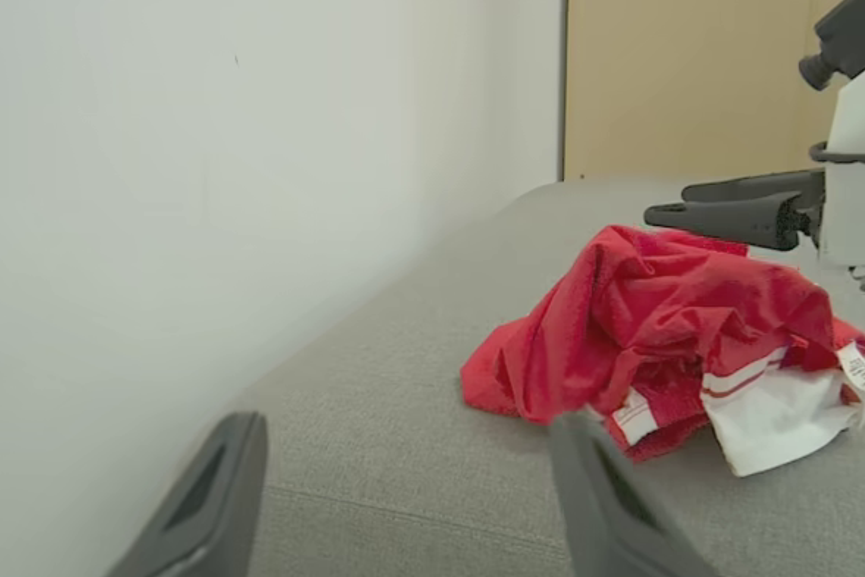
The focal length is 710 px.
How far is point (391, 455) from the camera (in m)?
0.524
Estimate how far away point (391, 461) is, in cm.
52.0
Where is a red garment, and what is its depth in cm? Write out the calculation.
Location: (666, 310)
Opposite edges: (599, 235), (694, 429)
Span in the image = sqrt((694 - 599)^2 + (429 - 235)^2) = 216 px
Physical span: about 14.3 cm
Depth = focal length * physical span / span in the image = 710 * 14.3 / 216 = 47.0 cm
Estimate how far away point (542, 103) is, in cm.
184.1
